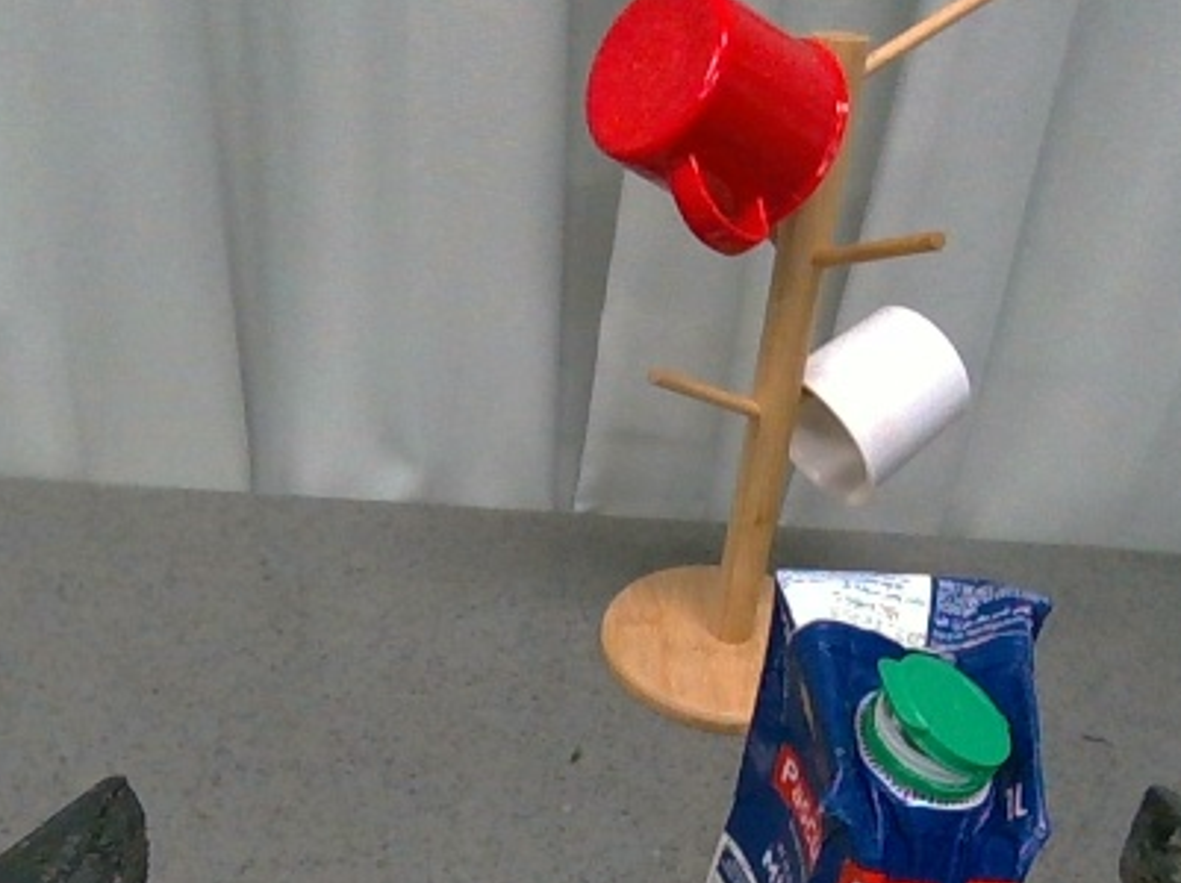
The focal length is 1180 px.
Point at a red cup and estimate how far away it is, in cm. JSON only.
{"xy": [725, 107], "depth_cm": 38.9}
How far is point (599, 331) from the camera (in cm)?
63.7
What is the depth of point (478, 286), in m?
0.63
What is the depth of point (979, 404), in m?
0.67
